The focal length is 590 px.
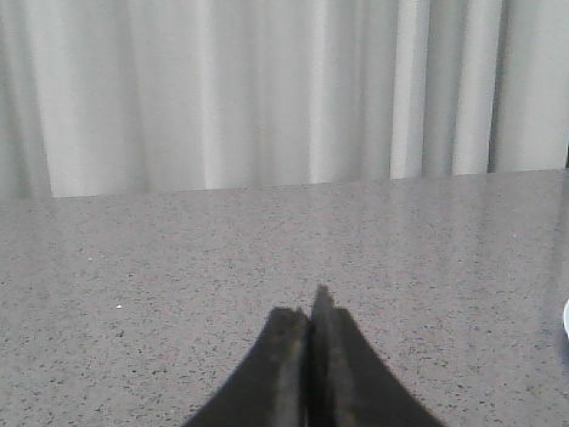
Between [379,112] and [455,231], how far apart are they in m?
0.218

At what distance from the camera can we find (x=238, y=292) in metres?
0.505

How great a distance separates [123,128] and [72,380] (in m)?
0.397

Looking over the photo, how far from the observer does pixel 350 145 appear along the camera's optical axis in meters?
0.772

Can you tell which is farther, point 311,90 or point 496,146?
point 496,146

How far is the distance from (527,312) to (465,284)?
6.0 centimetres

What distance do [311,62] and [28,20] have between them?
0.318 m

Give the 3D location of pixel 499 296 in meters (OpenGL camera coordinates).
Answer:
(0.177, -0.068, -0.484)

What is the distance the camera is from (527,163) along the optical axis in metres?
0.802

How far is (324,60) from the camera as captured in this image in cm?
71.4

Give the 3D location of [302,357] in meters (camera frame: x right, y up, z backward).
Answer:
(0.003, -0.024, -0.100)

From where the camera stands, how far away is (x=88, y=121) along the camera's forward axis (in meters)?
0.714

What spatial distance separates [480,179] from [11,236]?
55.8 centimetres

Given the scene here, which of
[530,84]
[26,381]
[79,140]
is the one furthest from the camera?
[530,84]

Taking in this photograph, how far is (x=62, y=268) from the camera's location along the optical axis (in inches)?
22.10

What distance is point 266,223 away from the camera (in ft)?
2.139

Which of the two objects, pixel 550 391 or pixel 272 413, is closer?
pixel 272 413

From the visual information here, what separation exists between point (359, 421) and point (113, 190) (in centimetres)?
71.4

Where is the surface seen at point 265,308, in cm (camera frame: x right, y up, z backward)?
(-1.5, -7.6, -48.0)

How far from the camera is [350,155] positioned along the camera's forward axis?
2.547ft

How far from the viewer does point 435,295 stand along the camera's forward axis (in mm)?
490

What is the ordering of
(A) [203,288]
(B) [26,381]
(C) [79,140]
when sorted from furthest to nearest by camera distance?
(C) [79,140], (A) [203,288], (B) [26,381]

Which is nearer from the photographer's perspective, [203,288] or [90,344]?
[90,344]
